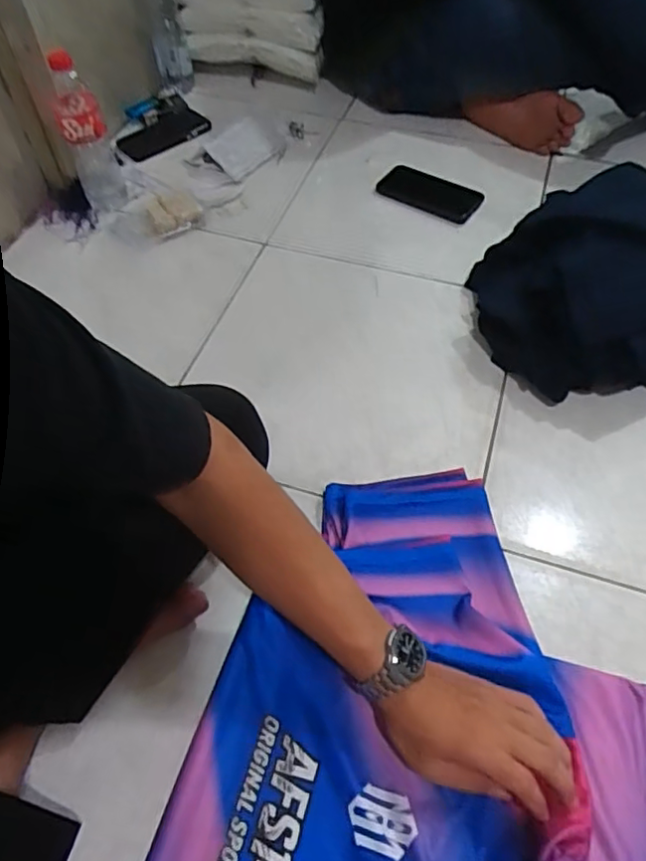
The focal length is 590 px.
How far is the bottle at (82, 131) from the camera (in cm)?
88.1
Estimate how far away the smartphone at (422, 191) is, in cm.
98.8
